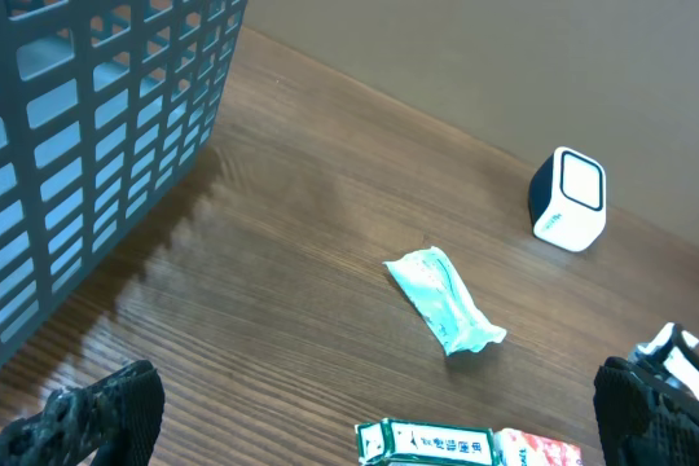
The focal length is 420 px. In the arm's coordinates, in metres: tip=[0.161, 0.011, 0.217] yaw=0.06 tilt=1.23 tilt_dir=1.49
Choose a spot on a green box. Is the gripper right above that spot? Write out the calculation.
Green box: at (432, 444)
Spot straight below the gripper: below the picture
Error right in the picture ≈ 0.126 m
Error up in the picture ≈ 0.056 m
Picture right, in the arm's axes = (cos(yaw), sin(yaw)) = (cos(0.06), sin(0.06)) = (0.998, 0.060)
Picture up, in the arm's axes = (-sin(yaw), cos(yaw)) = (-0.060, 0.998)
Move = error right * picture right + error up * picture up = 0.126 * (0.998, 0.060) + 0.056 * (-0.060, 0.998) = (0.122, 0.063) m
New position = tip + move = (0.161, 0.011) + (0.122, 0.063) = (0.283, 0.074) m
Length of the move = sqrt(0.122^2 + 0.063^2) = 0.137 m
Lined up (within 0.02 m)? 0.137 >= 0.02, so no
